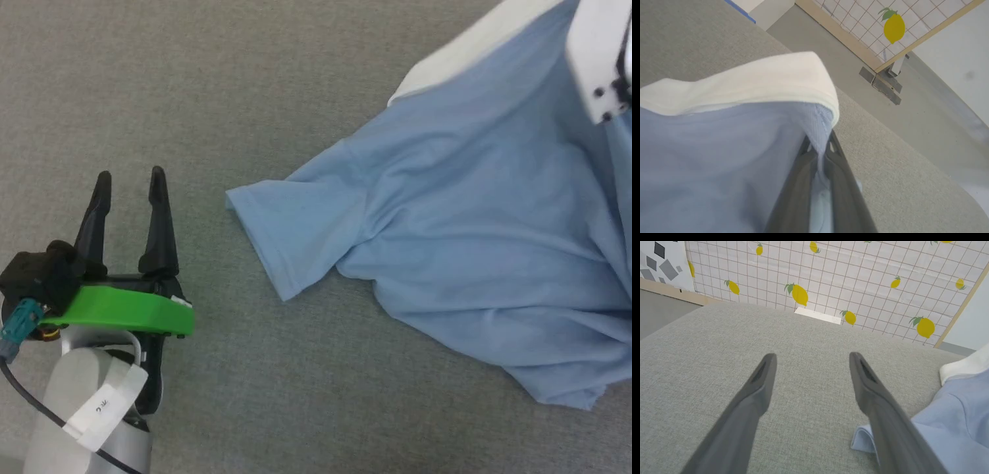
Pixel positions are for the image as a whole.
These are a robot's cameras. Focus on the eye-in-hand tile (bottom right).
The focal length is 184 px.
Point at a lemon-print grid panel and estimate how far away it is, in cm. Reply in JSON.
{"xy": [848, 265], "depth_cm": 75.1}
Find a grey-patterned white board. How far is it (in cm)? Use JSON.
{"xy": [640, 250], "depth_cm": 91.6}
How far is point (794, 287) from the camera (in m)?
0.852
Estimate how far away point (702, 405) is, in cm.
18.2
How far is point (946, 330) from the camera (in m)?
0.801
